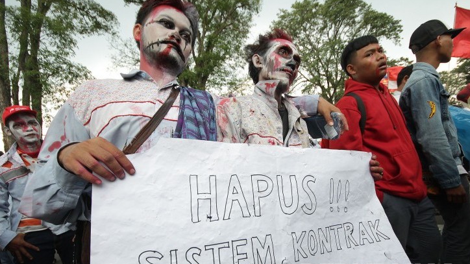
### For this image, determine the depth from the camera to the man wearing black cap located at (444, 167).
Close to 138.8 centimeters.

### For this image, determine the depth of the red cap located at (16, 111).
Close to 176.1 centimeters.

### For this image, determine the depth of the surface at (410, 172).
Close to 130.7 centimeters.

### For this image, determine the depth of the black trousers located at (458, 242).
Close to 150.3 centimeters.

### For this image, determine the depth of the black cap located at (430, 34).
Close to 156.2 centimeters.

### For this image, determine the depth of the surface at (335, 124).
Close to 124.0 centimeters.

